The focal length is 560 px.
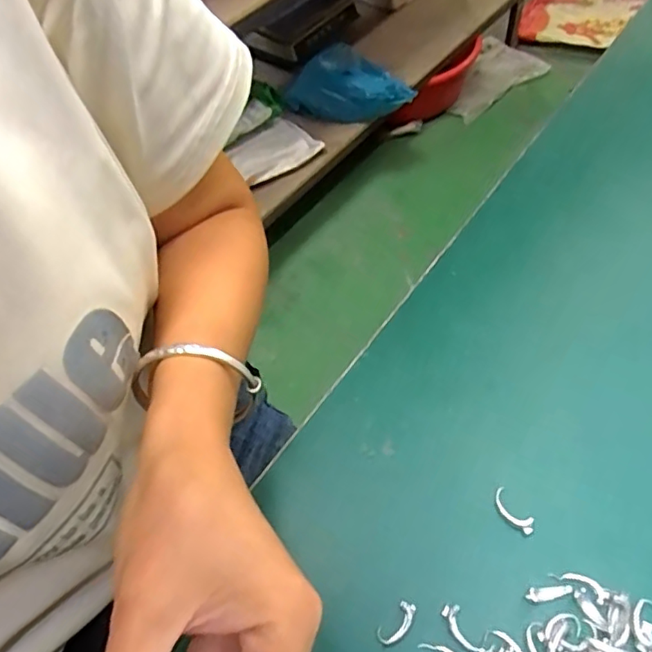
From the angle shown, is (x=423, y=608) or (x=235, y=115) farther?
(x=235, y=115)

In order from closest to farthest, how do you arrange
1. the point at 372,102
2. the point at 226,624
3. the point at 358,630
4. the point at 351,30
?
the point at 226,624
the point at 358,630
the point at 372,102
the point at 351,30

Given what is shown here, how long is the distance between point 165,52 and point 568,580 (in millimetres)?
306

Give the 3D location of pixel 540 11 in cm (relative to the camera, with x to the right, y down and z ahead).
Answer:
(70.4, -103.1, 181.8)

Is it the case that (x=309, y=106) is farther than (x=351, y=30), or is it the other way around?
(x=351, y=30)

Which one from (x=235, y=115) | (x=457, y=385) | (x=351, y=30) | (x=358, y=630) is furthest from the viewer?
(x=351, y=30)

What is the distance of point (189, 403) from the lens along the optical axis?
22.5 cm

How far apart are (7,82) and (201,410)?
13.6cm

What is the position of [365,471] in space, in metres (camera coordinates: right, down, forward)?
(0.021, 0.079, 0.301)

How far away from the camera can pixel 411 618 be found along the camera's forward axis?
0.255 m

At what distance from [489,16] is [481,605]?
64.63 inches

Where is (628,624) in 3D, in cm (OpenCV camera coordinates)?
(13.5, 13.4, 24.8)

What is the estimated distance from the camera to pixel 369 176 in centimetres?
154.4

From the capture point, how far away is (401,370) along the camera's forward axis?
33.6 centimetres

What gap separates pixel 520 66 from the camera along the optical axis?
1676 mm

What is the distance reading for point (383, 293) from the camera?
132.8cm

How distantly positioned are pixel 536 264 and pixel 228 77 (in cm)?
22.9

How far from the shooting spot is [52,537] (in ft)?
0.775

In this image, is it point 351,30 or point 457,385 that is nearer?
point 457,385

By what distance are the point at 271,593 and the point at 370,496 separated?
129 millimetres

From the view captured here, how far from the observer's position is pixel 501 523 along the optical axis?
0.280 meters

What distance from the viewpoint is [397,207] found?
1.501 m

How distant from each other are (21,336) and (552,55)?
74.52 inches
